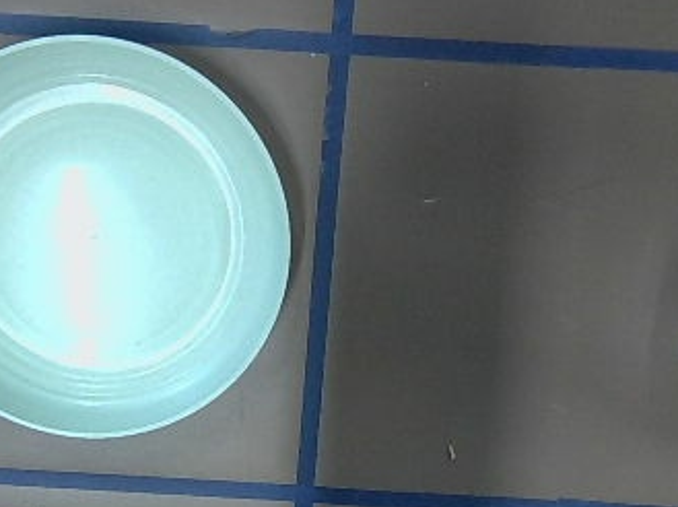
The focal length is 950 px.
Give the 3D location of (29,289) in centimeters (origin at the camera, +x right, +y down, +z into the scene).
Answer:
(-15.9, 1.8, 48.0)

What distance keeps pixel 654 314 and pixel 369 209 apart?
157 mm

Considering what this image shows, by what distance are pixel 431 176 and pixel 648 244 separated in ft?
0.380

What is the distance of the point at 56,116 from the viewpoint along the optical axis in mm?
470

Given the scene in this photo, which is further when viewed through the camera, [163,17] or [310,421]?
[310,421]

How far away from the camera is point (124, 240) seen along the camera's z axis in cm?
48.1

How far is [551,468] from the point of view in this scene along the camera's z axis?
0.515 metres

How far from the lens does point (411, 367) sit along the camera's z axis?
0.503 metres

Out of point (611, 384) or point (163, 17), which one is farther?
point (611, 384)

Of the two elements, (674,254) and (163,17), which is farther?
(674,254)

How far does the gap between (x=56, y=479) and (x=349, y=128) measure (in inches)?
9.54

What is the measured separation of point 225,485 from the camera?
505mm

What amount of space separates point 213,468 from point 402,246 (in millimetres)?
156

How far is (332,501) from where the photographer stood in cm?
51.0

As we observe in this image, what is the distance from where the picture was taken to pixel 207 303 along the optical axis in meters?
0.488

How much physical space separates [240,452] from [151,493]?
54 mm

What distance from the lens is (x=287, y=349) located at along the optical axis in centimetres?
49.7

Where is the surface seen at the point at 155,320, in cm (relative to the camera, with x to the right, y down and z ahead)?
(-9.5, 3.5, 48.7)

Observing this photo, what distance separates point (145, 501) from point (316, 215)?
0.180 meters

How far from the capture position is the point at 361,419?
505mm

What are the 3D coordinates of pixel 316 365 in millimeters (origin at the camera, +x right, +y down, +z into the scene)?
(-12, 59, 500)
